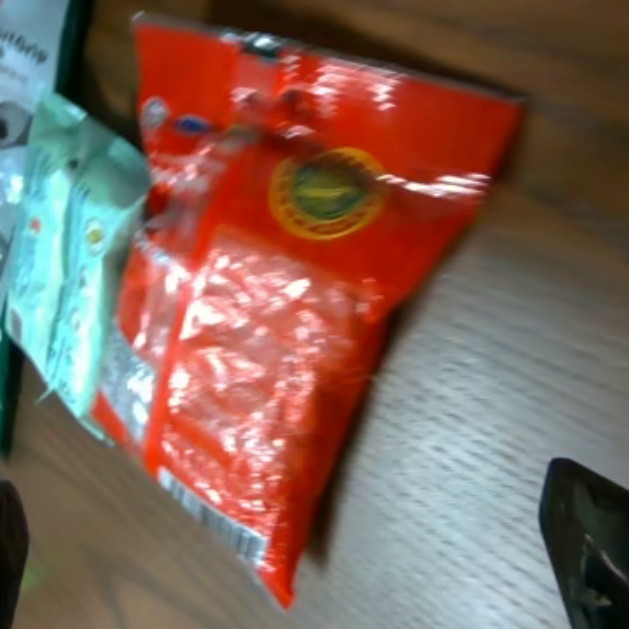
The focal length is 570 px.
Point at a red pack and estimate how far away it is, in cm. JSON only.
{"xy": [322, 154], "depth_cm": 14.7}
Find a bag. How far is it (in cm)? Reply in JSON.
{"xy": [0, 51], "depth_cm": 23.9}
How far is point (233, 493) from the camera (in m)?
0.171
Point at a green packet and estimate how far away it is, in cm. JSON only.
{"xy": [86, 168], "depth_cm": 20.5}
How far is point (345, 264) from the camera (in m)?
0.137
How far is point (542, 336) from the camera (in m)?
0.140
